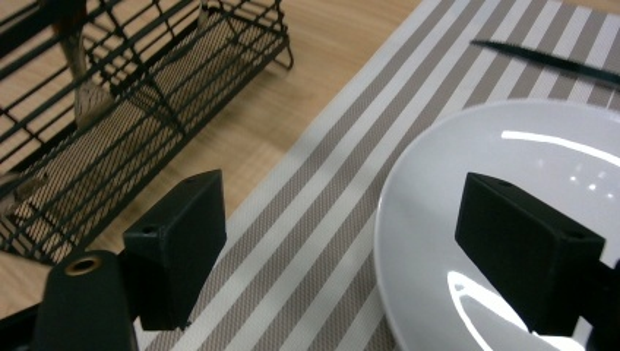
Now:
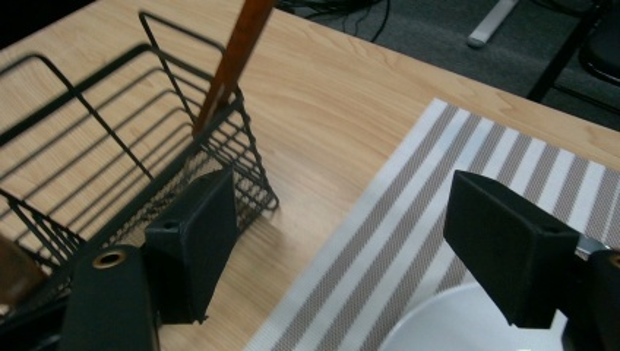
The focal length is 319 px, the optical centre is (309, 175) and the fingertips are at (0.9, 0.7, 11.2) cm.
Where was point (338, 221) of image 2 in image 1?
[353, 75]
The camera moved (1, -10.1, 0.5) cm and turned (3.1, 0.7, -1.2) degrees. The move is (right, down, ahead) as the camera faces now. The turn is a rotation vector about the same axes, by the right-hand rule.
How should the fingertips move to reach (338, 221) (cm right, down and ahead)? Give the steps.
Match in image 1: (353, 75)
Lens distortion: small
Corrected for the turn = (353, 75) rotated by (-3.1, -0.7, 1.2) degrees = (350, 95)
Parallax in y = 95 - 221 = -126 px
Pixels from centre = 95 - 175 = -80 px
Depth = (focal length * move down - pixels from centre * move ahead) / parallax = (319 * (-10.1) - (-80) * 0.5) / (-126) = (-3221.9 - (-40)) / (-126) = -3181.9 / (-126) = 25.3 cm
Right of the camera = (x - centre x) * depth / focal length = (338 - 309) * 25.3 / 319 = 2.3 cm
Down from the camera = (y - centre y) * depth / focal length = (221 - 175) * 25.3 / 319 = 3.6 cm
From the fingertips = (right, down, depth) - fingertips = (2.3, 3.6, 25.3) - (0.9, 0.7, 11.2) = (1.4, 2.9, 14.1) cm
Between the fingers? no
